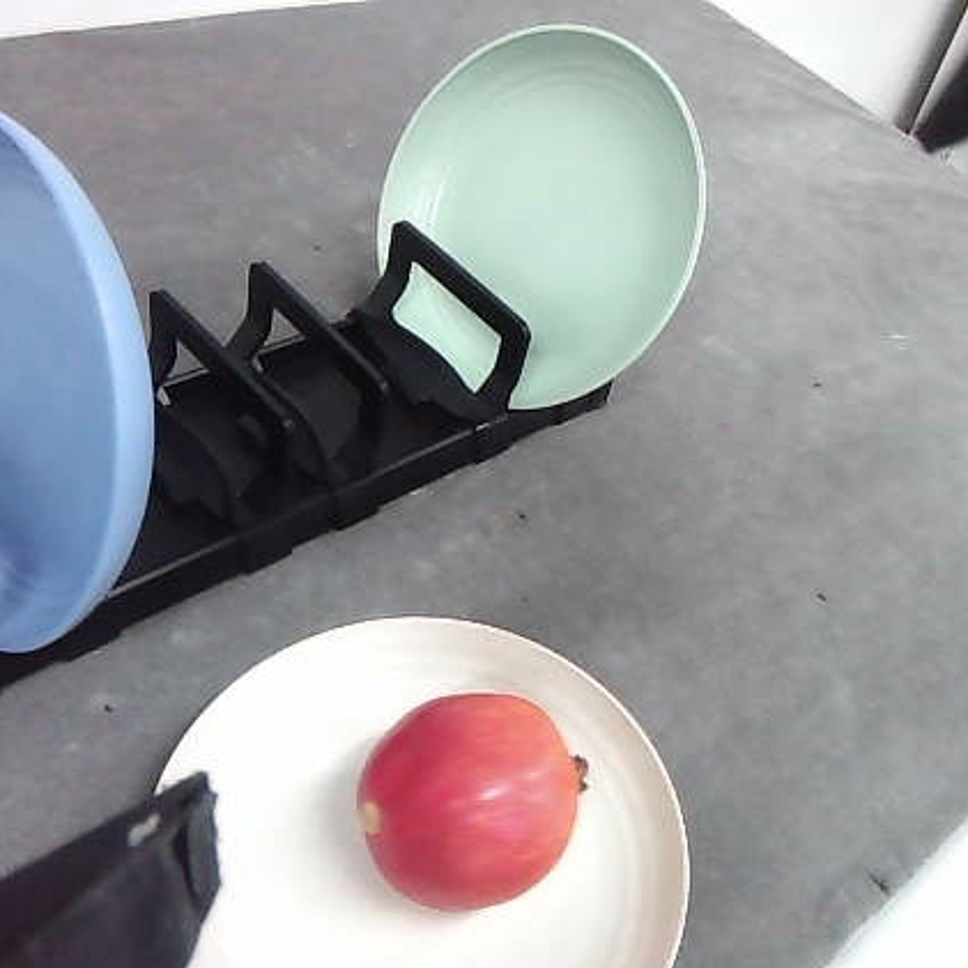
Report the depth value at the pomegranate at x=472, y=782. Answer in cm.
36.2

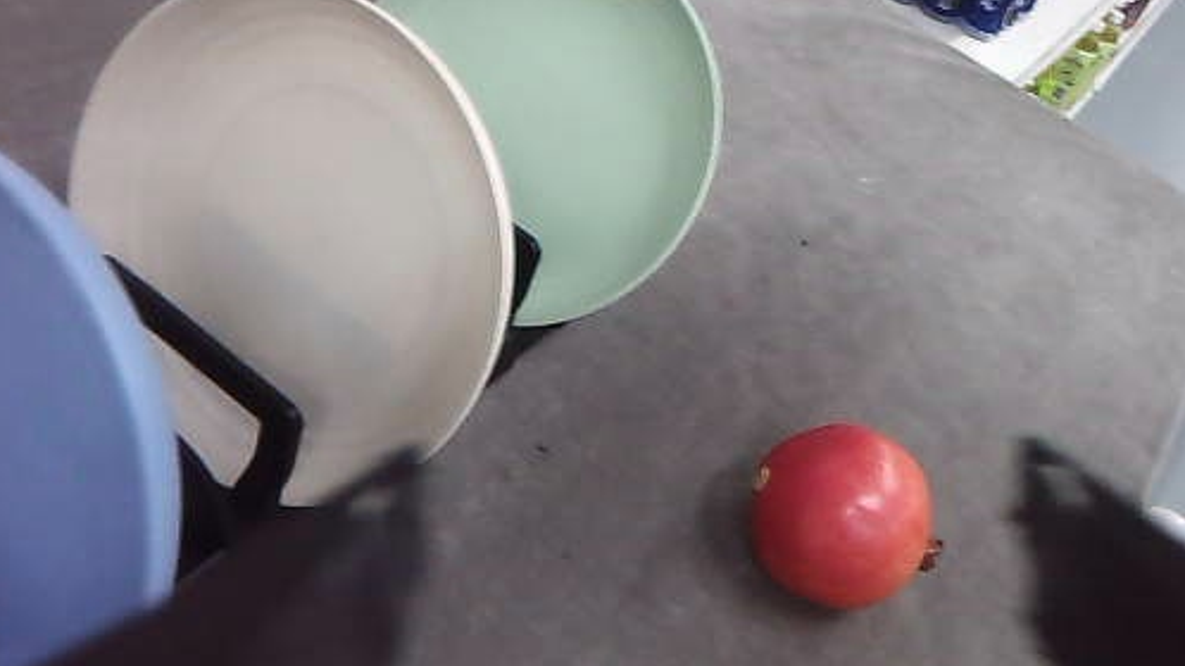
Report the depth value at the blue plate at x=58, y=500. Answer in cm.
31.5

